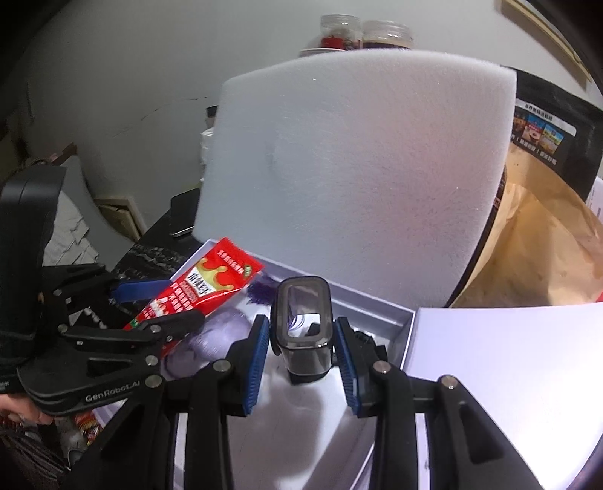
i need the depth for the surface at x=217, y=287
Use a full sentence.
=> The surface at x=217, y=287 is at a depth of 17.7 cm.
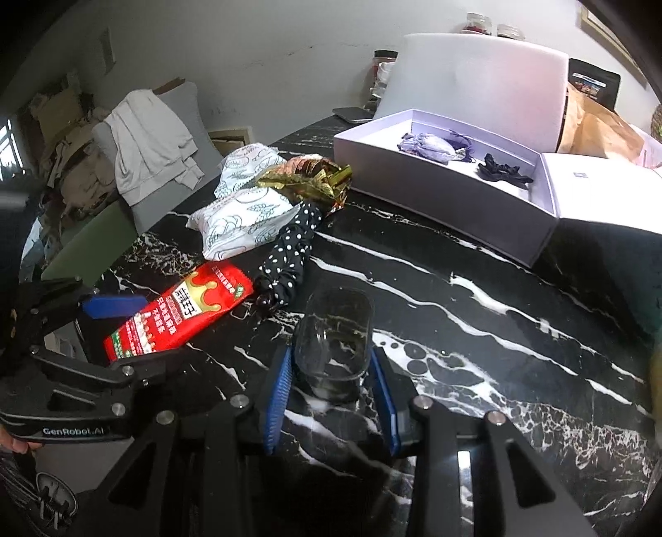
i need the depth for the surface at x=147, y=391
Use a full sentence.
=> The surface at x=147, y=391 is at a depth of 13.2 cm.
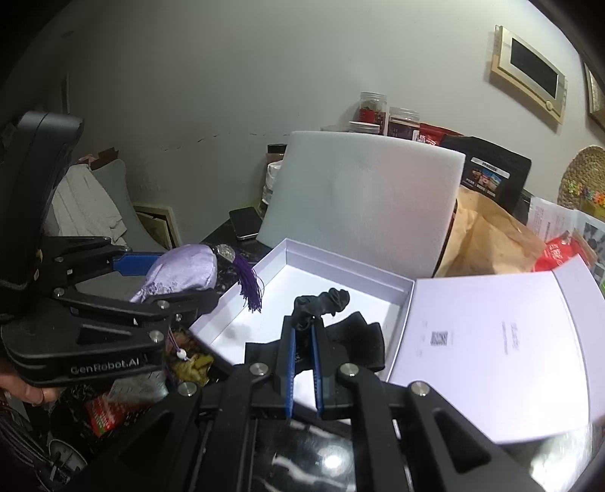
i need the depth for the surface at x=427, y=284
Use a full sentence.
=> The surface at x=427, y=284 is at a depth of 29.1 cm.
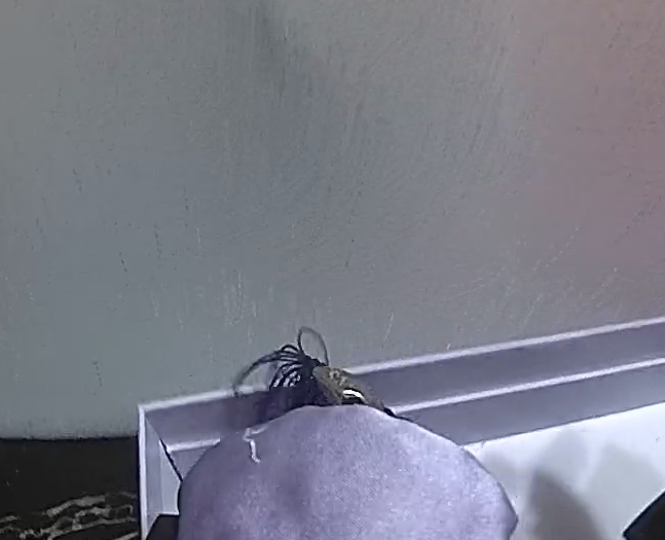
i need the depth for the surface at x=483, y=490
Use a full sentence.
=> The surface at x=483, y=490 is at a depth of 10.0 cm.
